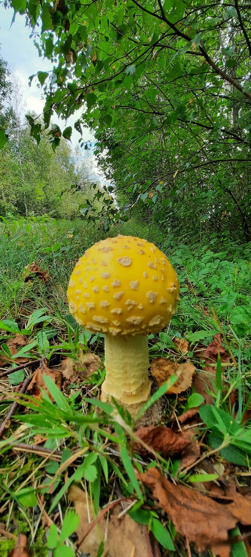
Grasp planning: width of the mushroom stalk base @ (126, 371)?
(A) 3.1 cm
(B) 1.8 cm
-> A
bigger one? the mushroom stalk base @ (126, 371) vs the yellow mushroom @ (125, 308)
(A) the mushroom stalk base
(B) the yellow mushroom
-> B
What's the minimum gripper opening that fits around the yellow mushroom @ (125, 308)?
(A) 11.4 cm
(B) 2.5 cm
(C) 4.2 cm
(D) 6.9 cm
-> D
Depth to the green leaf @ (96, 488), please.
(A) 30.5 cm
(B) 15.6 cm
-> B
Range to the mushroom stalk base @ (126, 371)?
(A) 92.7 cm
(B) 9.8 cm
(C) 43.8 cm
(D) 20.7 cm
-> D
